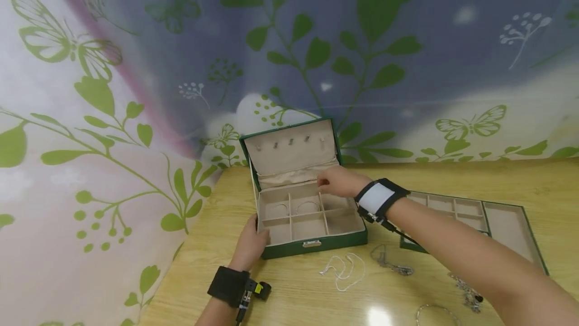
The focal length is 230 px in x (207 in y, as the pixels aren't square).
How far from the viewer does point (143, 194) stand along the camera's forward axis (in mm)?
458

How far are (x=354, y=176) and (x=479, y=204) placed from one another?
30.0 cm

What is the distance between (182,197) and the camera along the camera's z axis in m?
0.570

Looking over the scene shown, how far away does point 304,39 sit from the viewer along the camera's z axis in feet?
1.382

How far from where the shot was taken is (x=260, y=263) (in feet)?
1.634

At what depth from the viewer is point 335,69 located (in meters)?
0.454

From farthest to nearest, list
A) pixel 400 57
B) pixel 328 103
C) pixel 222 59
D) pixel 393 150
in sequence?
pixel 393 150
pixel 328 103
pixel 222 59
pixel 400 57

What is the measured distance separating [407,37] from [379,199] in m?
0.311

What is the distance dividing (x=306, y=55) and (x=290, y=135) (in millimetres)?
197

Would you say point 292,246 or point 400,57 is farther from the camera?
point 292,246

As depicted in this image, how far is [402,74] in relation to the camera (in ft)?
1.423

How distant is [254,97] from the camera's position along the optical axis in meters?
0.551

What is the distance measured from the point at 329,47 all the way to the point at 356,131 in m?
0.227

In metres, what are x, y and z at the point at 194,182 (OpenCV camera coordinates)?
(-0.259, 0.059, 0.621)

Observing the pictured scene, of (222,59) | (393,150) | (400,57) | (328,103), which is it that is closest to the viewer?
(400,57)

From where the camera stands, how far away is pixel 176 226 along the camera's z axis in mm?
535

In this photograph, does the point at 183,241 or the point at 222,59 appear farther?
the point at 183,241

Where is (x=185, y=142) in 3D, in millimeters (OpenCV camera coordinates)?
(-289, -65, 631)

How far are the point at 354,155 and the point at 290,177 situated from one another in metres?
0.191

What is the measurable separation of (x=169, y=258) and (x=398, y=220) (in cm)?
50.4

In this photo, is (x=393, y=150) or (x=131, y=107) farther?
(x=393, y=150)

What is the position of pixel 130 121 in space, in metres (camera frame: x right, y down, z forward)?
(-0.339, -0.097, 0.484)

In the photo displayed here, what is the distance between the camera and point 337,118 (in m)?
0.550
